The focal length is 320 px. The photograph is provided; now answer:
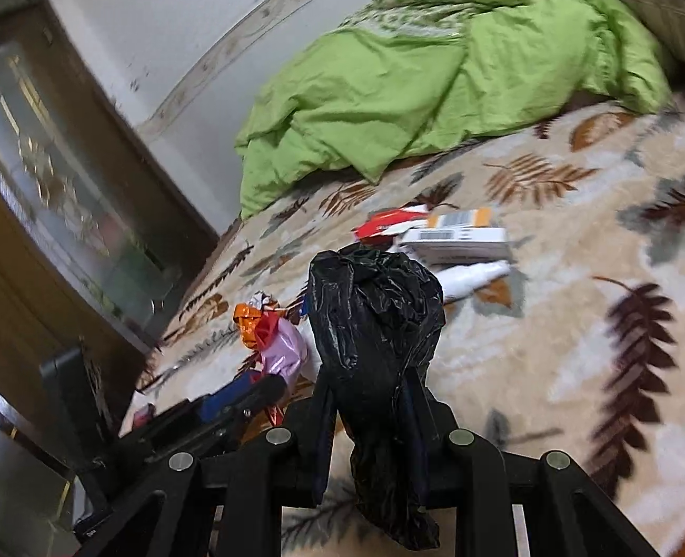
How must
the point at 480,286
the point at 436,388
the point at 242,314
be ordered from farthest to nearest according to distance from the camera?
1. the point at 242,314
2. the point at 480,286
3. the point at 436,388

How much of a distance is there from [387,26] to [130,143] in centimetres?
101.9

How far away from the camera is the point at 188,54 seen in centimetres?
84.3

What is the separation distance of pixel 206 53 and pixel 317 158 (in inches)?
27.98

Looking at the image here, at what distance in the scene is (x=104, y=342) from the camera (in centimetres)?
79.4

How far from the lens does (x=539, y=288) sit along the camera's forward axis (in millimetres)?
241

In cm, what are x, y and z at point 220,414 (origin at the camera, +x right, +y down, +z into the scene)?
(-7.6, 8.3, 17.7)

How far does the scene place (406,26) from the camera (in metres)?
0.50

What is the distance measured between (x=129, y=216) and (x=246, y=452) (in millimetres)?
1199

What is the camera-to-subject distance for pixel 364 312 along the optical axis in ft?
0.37

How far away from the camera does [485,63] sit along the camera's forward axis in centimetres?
47.0

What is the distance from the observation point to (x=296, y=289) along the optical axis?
462 millimetres

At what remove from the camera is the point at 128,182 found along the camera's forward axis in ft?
3.20

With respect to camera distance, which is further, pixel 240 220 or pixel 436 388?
pixel 240 220

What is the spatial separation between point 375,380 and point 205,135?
124.2 cm

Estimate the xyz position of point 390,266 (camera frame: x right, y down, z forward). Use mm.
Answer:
(19, -5, 127)

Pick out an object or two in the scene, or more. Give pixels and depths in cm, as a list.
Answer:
- crumpled black bag (376, 325): 11.4 cm
- white box (455, 238): 28.2 cm

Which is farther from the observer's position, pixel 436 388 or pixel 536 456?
pixel 436 388
